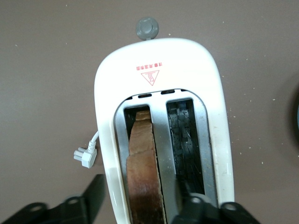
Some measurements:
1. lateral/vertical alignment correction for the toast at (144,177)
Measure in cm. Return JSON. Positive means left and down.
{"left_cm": -0.6, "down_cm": -2.7}
